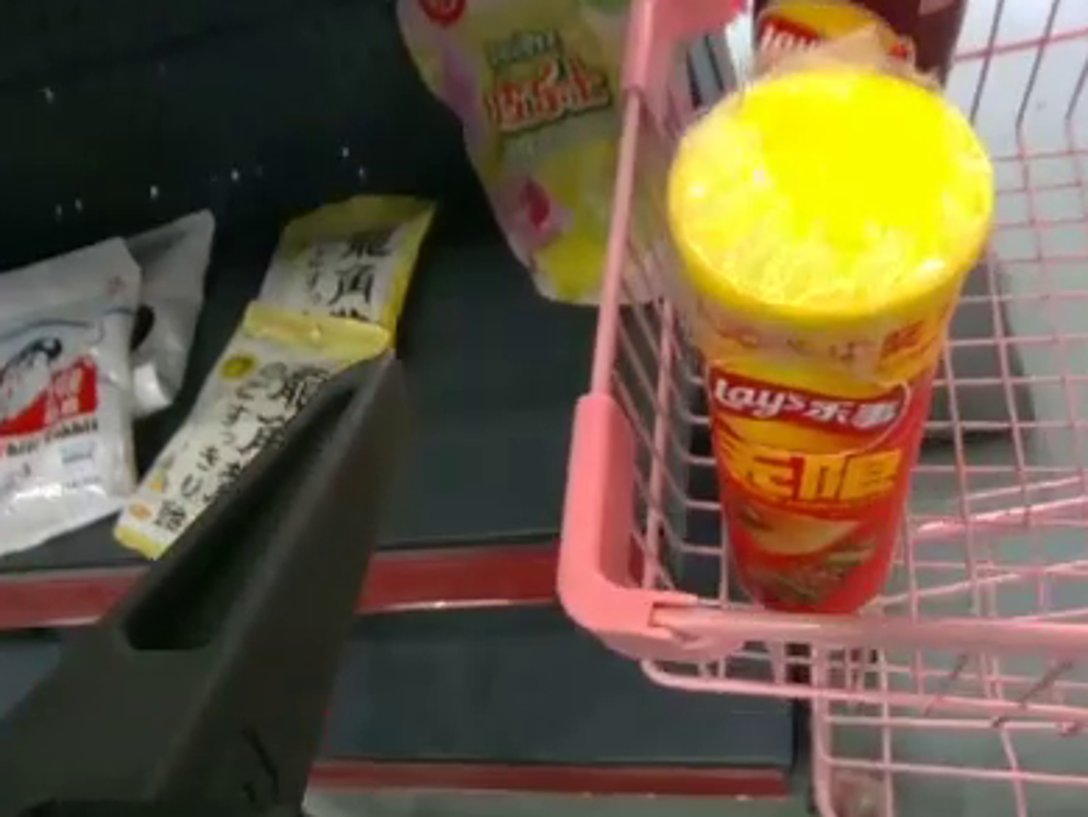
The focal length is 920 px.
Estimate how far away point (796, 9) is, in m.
0.273
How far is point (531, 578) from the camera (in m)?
0.538
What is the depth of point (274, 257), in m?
0.685
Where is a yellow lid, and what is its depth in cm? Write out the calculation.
Pixel: (832, 191)
Opposite edges: (670, 196), (991, 196)
Apparent size = 991 - 670 = 321 px
Real size ≈ 6.5 cm
Distance = focal length · real size / apparent size = 920 · 6.5 / 321 = 18.6 cm
